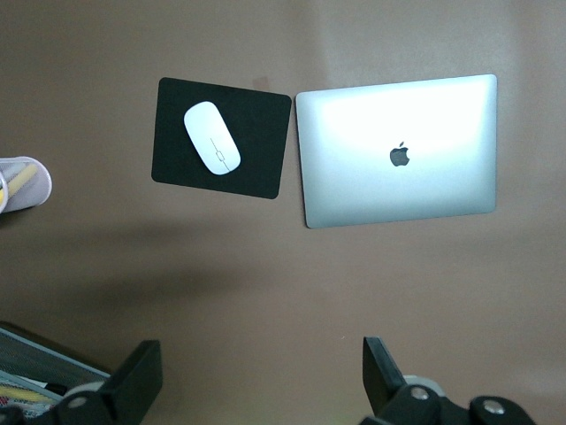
[request] Give me the range from the camera to the surface at (21, 391). Measure in metres.
[reply] 0.535 m.
[request] How far from the camera would you say the surface at (249, 142) is? Measure in metres.
[reply] 0.535 m.
[request] The surface at (187, 402) is how far from the camera? Measure in metres.
[reply] 0.621 m.
[request] Compute the depth of the surface at (454, 21) in camera coordinates. Measure in metres.
[reply] 0.497 m.
